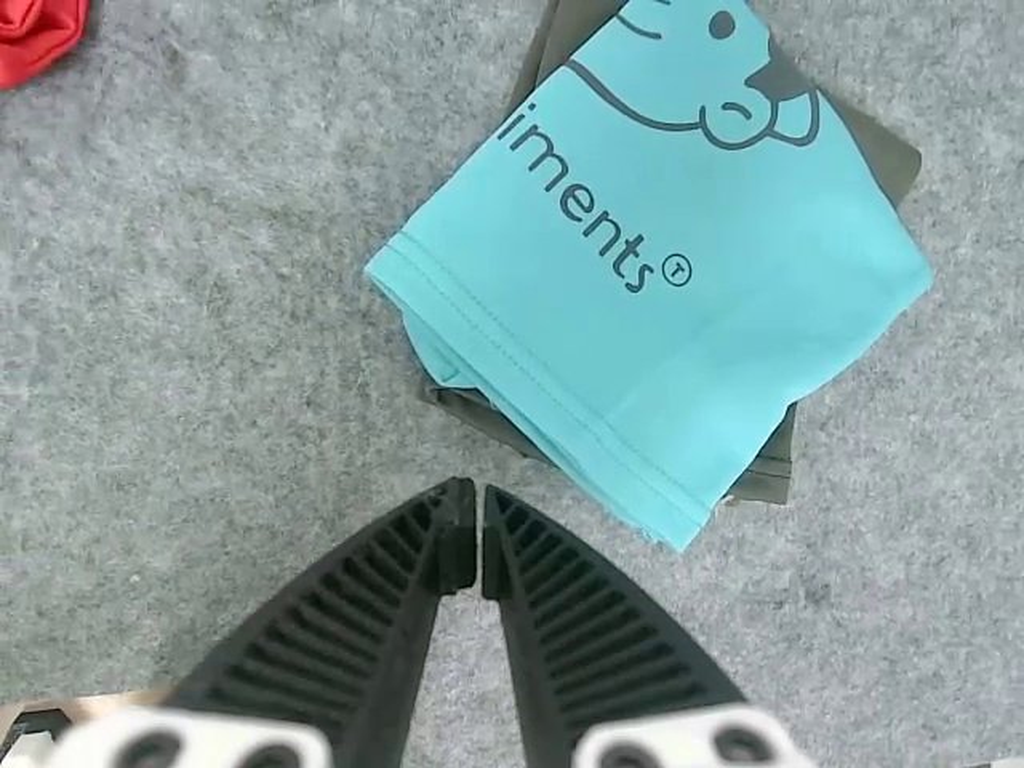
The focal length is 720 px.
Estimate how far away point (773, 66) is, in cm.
25.9
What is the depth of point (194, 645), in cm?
26.9
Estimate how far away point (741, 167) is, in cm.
26.1
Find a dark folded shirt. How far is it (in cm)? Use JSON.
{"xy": [773, 468], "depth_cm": 28.8}
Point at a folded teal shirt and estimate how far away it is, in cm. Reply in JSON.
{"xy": [674, 223], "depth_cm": 25.6}
